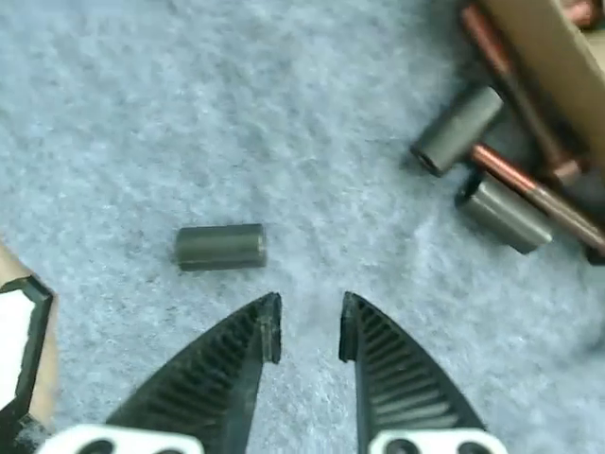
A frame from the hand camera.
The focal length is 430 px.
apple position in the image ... Not in this picture
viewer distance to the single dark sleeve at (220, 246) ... 167 millimeters
